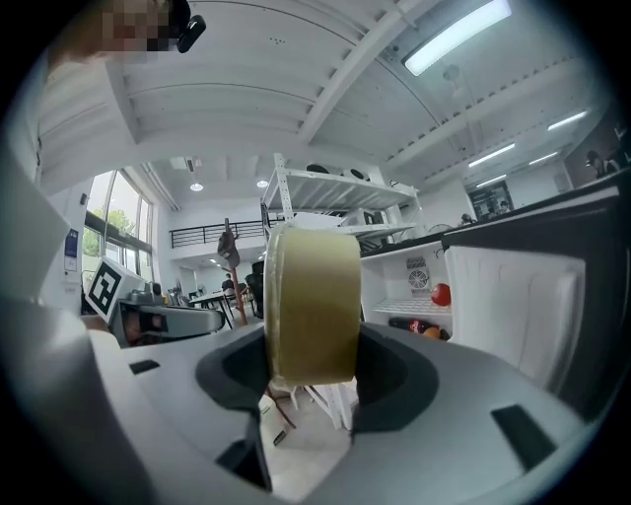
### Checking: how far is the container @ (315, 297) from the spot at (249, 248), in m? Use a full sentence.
A string stretched from the container @ (315, 297) to the spot at (249, 248) would measure 6.48 metres.

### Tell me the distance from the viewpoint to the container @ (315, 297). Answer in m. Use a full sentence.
In this image, the depth of the container @ (315, 297) is roughly 0.07 metres.

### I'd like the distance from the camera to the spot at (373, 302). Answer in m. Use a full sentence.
From where the picture was taken, the spot at (373, 302) is about 0.65 metres away.

